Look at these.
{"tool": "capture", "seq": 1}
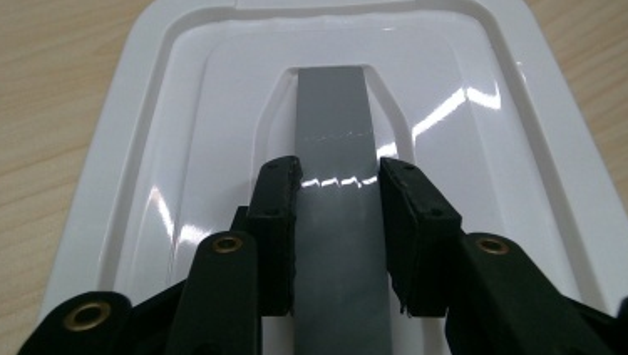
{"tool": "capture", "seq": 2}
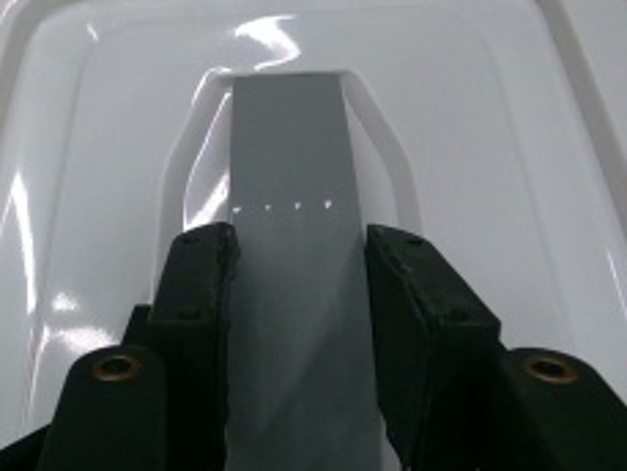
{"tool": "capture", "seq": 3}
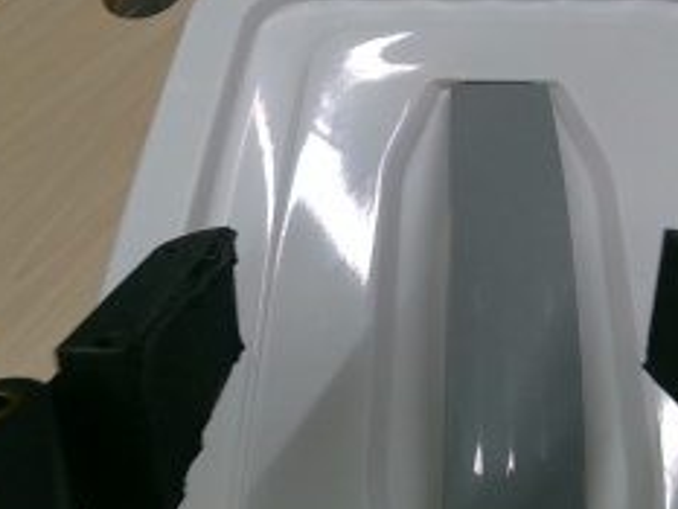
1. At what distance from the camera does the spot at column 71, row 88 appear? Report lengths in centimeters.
35.4
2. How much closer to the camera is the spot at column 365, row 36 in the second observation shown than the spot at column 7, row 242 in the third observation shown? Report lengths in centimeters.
15.0
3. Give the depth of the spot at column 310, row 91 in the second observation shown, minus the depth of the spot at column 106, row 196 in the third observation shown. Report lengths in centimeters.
-19.3
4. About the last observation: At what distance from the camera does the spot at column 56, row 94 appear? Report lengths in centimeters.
35.3
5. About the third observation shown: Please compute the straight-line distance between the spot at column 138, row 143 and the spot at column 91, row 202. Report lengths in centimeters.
3.8
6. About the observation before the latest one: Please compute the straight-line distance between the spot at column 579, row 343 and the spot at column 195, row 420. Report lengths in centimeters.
7.5
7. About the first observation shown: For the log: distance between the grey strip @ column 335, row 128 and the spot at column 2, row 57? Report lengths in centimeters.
16.4
